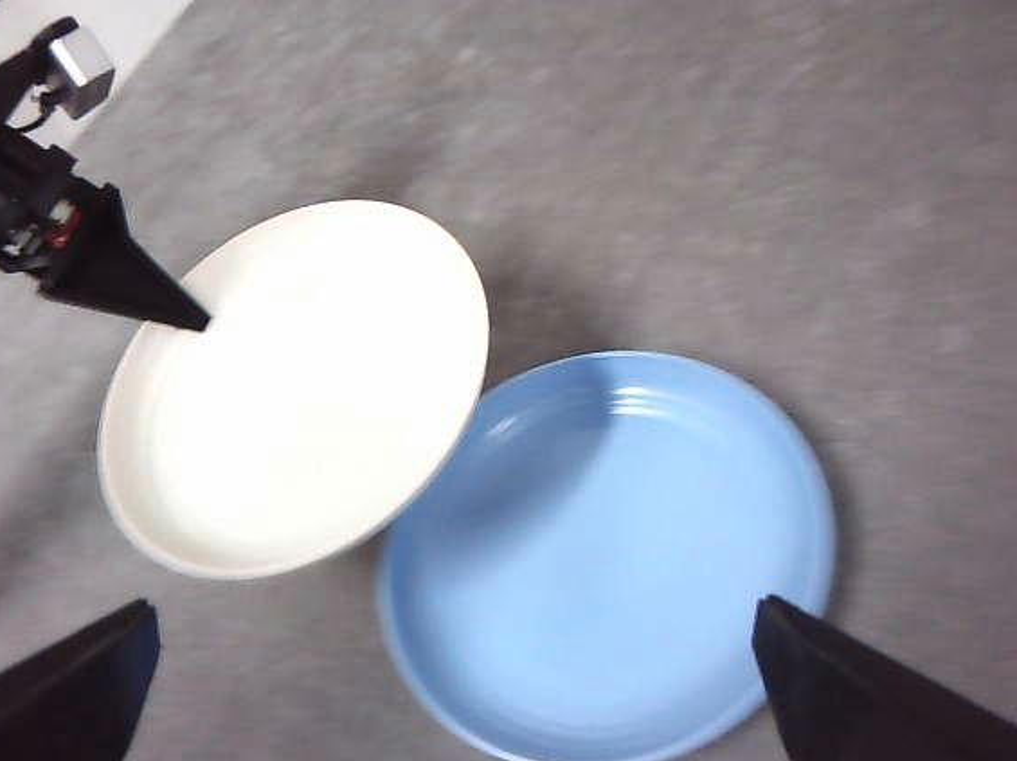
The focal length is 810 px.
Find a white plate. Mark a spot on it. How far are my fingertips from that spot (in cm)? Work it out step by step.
Where the fingertips would meet: pixel (461, 624), depth ~ 12.3 cm
White plate: pixel (267, 436), depth ~ 39.1 cm
Forward = object depth - fingertip depth = 39.1 - 12.3 = 26.8 cm
Right of the fingertips ~ -9.2 cm
Down from the fingertips ~ -2.6 cm
Straight-line distance = sqrt(forward**2 + right**2 + down**2) = sqrt(26.8**2 + (-9.2)**2 + (-2.6)**2) = 28.5 cm
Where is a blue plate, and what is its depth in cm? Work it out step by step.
Pixel: (578, 571)
Edge pixels: (483, 748), (740, 379)
Size in the image = sqrt((740 - 483)**2 + (748 - 379)**2) = 450 px
Physical size ~ 19.7 cm
Depth = focal length * physical size / size in the image = 810 * 19.7 / 450 = 35.5 cm
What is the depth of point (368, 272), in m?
0.393
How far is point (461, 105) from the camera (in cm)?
60.4
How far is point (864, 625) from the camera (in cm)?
32.5
